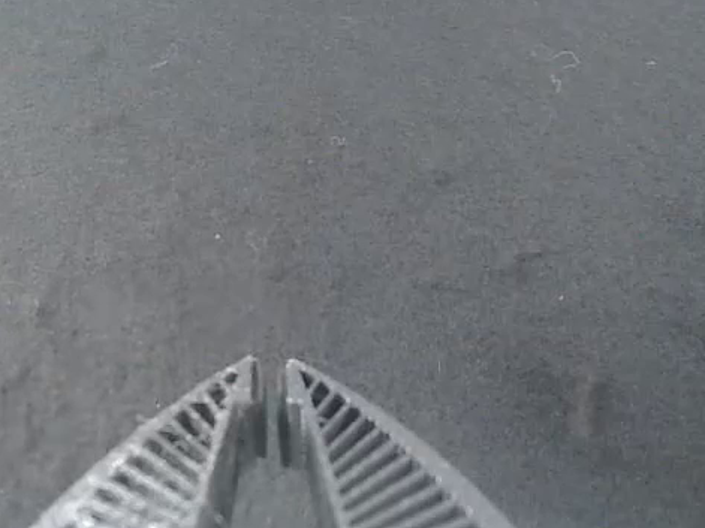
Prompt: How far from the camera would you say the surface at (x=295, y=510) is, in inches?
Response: 7.8 inches.

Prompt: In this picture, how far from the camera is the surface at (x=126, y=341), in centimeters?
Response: 23.3 centimeters.

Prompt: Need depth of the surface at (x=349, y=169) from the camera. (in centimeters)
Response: 26.1 centimeters.

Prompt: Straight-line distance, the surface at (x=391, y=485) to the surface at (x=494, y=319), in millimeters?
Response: 127 millimeters.

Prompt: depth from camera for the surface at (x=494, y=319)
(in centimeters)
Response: 22.4 centimeters.

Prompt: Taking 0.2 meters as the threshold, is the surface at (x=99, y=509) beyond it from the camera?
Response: No.

